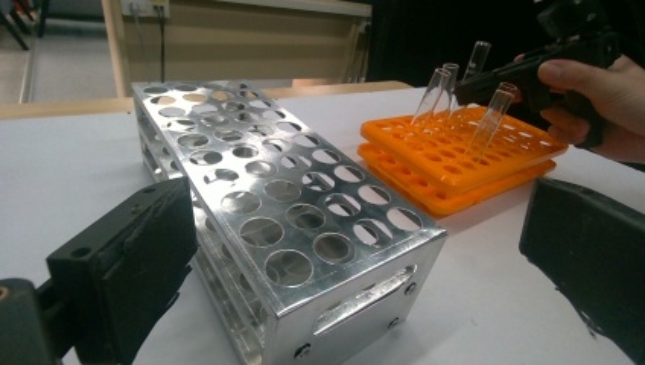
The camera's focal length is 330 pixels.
- I want to know how far the spot at pixel (507, 199) is from the camera. Use meters. Answer in JSON.
- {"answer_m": 0.355}
- What depth would a depth sensor at the camera report for the spot at pixel (438, 180) in meters? Answer in JSON.
- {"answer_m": 0.276}
- How far is the spot at pixel (283, 212) from where the picture was taken in meters? Answer in JSON.
- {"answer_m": 0.157}
- Who is nearer to the camera, the spot at pixel (123, 110) or the spot at pixel (244, 113)? Answer in JSON.
- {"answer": "spot at pixel (244, 113)"}
- Range to the spot at pixel (370, 327) in meters? Answer in JSON.
- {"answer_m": 0.171}
- Could you check if the spot at pixel (128, 52) is closer to the camera than 3 m? Answer in JSON.
- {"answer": true}
- Based on this photo, what's the distance between the spot at pixel (438, 180) and the spot at pixel (244, 113) in meters? Answer in JSON.
- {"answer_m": 0.167}
